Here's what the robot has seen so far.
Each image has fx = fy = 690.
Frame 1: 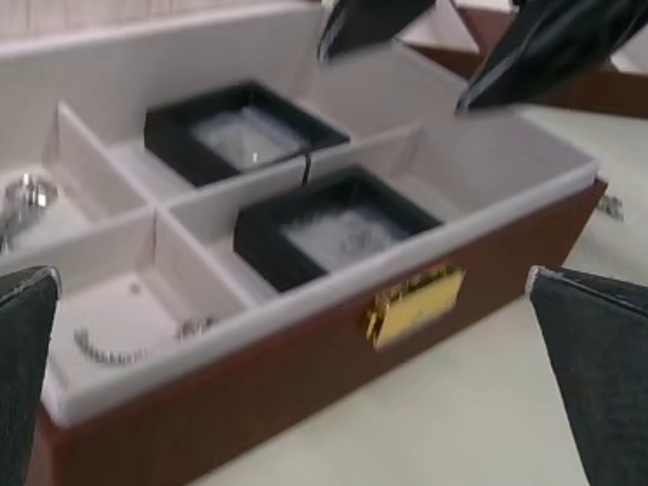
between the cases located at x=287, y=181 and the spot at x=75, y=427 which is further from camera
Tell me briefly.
The cases located at x=287, y=181, it's more distant.
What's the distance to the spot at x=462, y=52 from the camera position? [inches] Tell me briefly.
Estimated at 16.2 inches.
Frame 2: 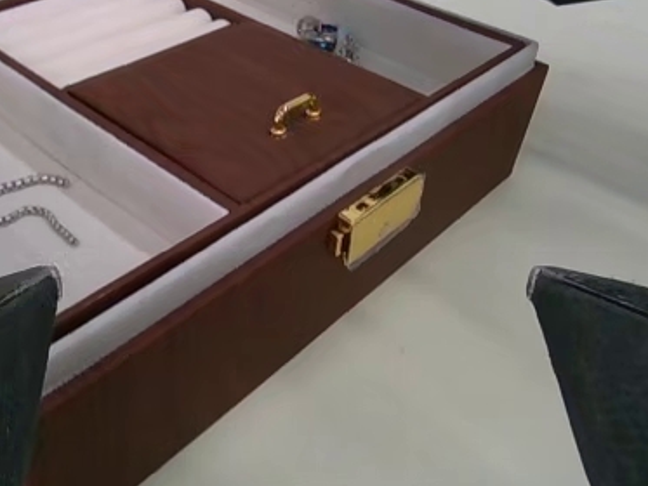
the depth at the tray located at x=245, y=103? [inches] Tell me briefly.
The depth is 8.1 inches.
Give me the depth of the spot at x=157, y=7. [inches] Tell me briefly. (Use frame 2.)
10.2 inches from the camera.
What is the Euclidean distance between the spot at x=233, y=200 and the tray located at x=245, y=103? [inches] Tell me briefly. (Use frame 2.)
Straight line: 1.9 inches.
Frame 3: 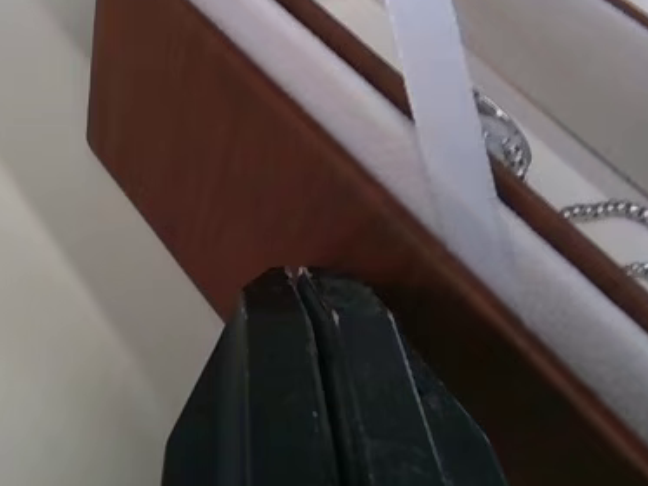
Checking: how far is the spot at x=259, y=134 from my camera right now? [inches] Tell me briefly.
4.0 inches from the camera.
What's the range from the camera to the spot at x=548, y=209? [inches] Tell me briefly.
Roughly 3.2 inches.
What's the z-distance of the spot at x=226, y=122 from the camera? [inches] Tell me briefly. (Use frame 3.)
4.2 inches or so.
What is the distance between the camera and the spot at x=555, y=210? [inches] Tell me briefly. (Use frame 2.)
That's 11.0 inches.
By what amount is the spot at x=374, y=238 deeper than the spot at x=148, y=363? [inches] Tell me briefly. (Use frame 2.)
The spot at x=374, y=238 sits 2.0 inches further back.
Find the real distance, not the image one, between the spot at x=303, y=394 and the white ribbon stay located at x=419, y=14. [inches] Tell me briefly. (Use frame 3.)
Close to 1.7 inches.
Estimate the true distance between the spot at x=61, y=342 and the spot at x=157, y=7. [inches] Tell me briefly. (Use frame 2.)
approx 6.7 inches
